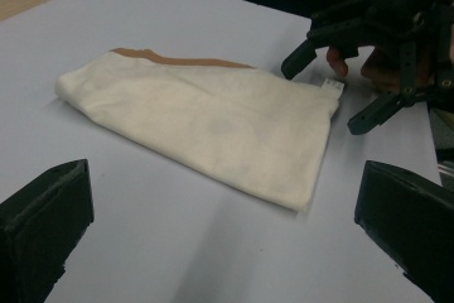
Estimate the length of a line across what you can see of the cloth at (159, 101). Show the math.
Actual size ≈ 23.3 cm
Endpoints: (63, 74), (324, 148)
Size in the image = √((324 − 63)² + (148 − 74)²) = 271 px
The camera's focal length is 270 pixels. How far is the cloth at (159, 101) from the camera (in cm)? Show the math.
Distance = focal length × actual size / size in the image = 270 × 23.3 / 271 = 23.2 cm
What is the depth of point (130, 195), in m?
0.199
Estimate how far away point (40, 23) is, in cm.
33.7
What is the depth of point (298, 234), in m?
0.193
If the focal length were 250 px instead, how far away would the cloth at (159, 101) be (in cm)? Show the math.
Distance = focal length × actual size / size in the image = 250 × 23.3 / 271 = 21.5 cm
